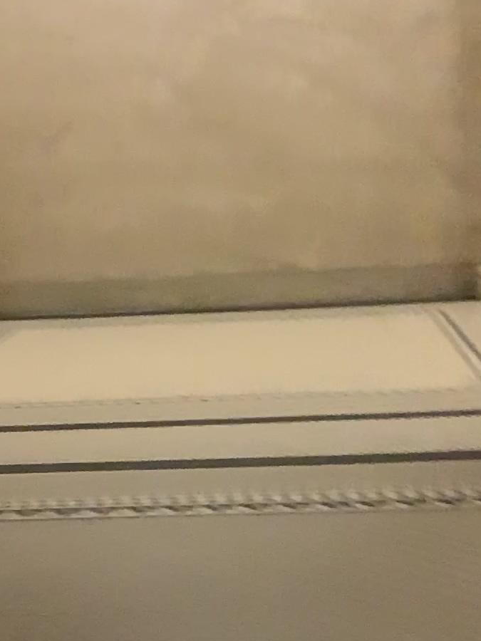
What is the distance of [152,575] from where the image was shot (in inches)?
121

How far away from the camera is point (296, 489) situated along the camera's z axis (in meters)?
3.82

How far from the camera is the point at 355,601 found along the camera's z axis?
2.86 m

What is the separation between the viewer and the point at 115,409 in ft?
15.7

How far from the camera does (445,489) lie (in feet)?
12.3

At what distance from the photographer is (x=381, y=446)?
430 centimetres
